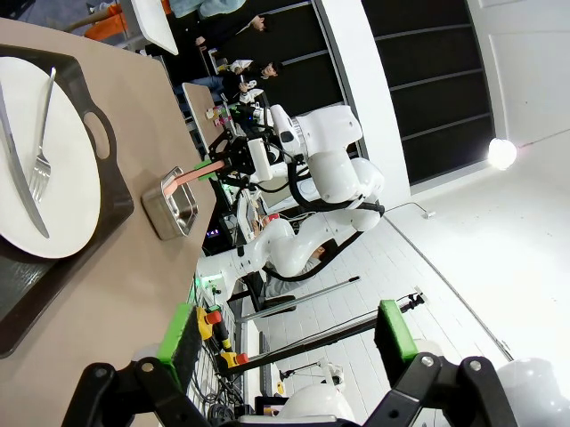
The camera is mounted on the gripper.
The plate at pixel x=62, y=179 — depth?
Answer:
The plate at pixel x=62, y=179 is at a depth of 34.3 cm.
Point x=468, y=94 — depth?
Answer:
Point x=468, y=94 is at a depth of 493.4 cm.
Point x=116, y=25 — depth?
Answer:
Point x=116, y=25 is at a depth of 161.8 cm.
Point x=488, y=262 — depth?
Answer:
Point x=488, y=262 is at a depth of 320.2 cm.
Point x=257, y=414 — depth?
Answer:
Point x=257, y=414 is at a depth of 101.9 cm.
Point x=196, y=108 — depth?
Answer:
Point x=196, y=108 is at a depth of 206.5 cm.
